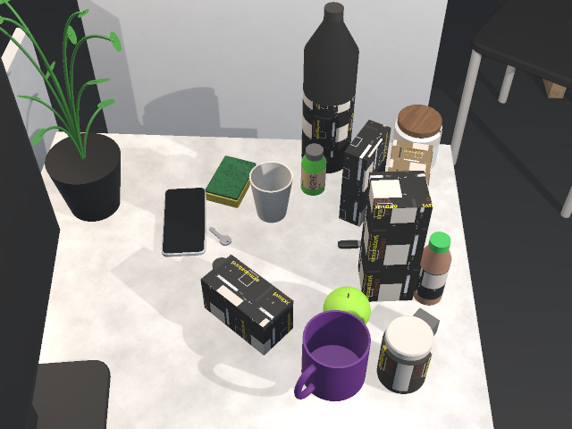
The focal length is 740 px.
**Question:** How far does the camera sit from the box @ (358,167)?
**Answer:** 1.15 meters or so.

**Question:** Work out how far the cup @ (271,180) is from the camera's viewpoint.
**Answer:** It's about 1.25 meters away.

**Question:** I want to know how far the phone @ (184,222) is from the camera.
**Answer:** I'd estimate 1.24 meters.

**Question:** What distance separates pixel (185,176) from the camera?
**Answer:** 1.32 meters from the camera.

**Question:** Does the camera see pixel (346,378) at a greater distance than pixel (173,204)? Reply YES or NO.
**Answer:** NO

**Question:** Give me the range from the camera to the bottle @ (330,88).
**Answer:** It's 1.18 meters away.

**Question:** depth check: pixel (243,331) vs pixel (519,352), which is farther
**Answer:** Looks like pixel (519,352).

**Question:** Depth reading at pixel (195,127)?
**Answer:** Around 1.80 meters.

